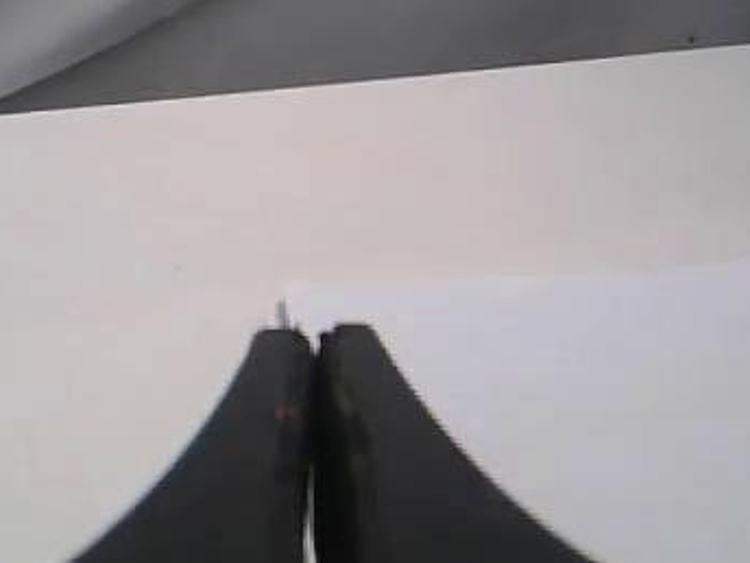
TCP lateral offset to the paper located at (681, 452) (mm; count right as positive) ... 142
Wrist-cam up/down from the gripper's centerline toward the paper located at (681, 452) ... down
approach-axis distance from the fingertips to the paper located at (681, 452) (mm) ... 246
